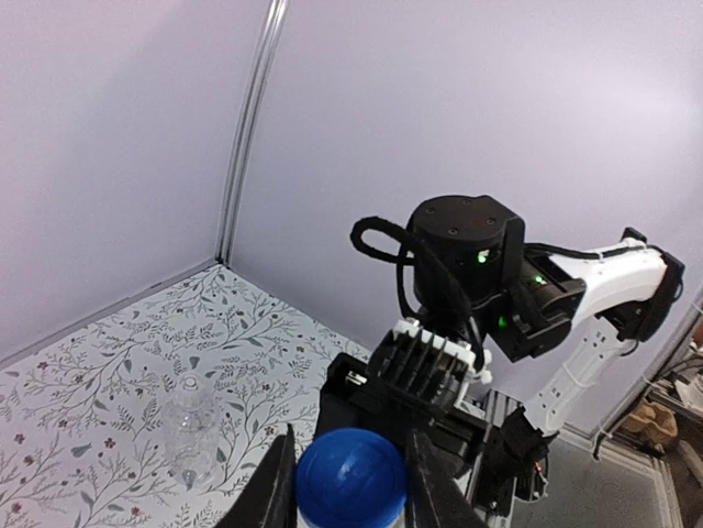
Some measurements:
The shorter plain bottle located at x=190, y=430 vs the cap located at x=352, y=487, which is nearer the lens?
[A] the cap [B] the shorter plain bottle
A

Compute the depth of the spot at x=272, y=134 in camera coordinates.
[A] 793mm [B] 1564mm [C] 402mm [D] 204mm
A

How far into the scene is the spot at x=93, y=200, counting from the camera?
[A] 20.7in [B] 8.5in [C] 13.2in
A

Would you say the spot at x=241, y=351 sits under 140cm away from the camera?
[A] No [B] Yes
B

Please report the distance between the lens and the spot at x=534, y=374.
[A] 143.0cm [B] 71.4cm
B

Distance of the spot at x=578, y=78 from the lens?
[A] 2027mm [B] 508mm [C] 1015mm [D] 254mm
B

